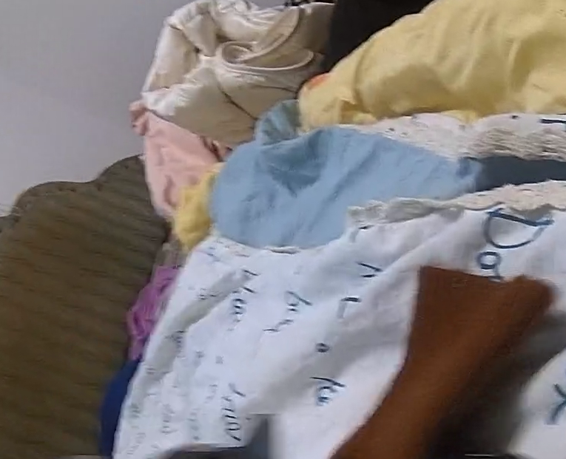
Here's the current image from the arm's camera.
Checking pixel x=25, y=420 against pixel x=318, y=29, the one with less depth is pixel x=318, y=29.
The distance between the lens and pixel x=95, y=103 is 2186 mm.
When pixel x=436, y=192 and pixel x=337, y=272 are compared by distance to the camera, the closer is pixel x=436, y=192.
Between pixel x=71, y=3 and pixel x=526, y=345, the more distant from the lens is pixel x=71, y=3.
